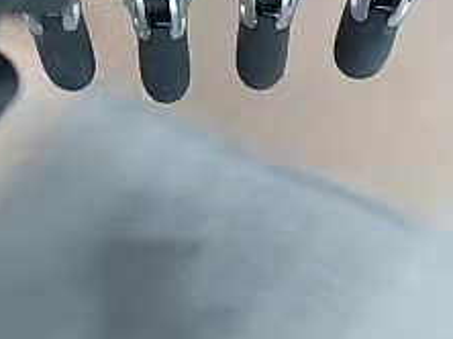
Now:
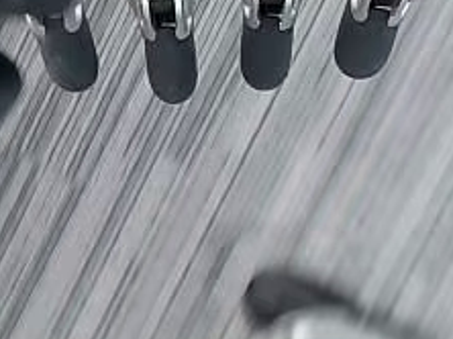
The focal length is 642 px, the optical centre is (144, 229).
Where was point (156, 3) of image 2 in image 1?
on the gripper
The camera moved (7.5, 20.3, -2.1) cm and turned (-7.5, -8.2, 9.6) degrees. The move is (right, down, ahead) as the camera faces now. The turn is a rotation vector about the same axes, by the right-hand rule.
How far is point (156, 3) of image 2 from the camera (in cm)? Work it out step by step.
Match in image 1: it moves with the camera, so can't triangulate
Estimated depth ~ 16.0 cm
